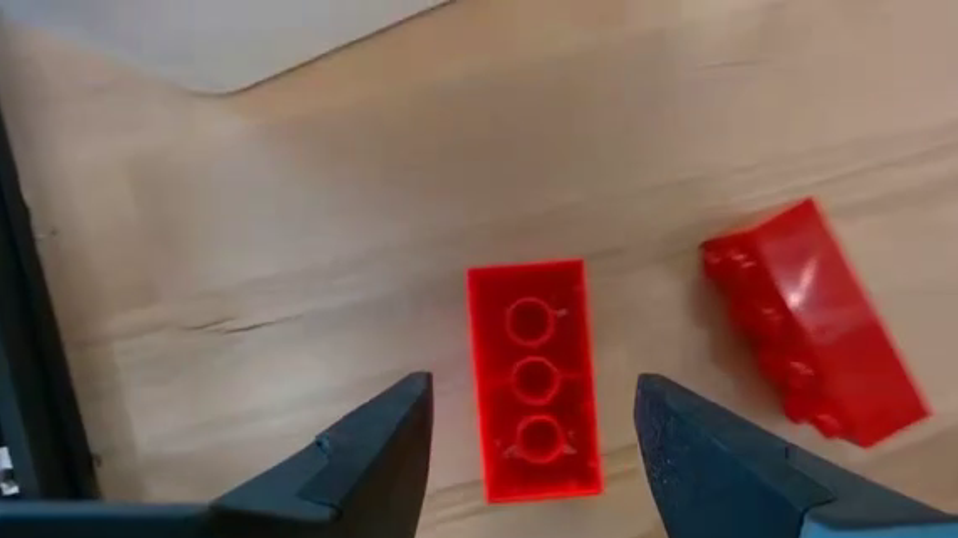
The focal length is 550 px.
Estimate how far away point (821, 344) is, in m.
0.14
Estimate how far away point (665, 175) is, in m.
0.17
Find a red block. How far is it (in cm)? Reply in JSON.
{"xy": [775, 265], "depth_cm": 13.6}
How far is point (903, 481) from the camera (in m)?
0.17
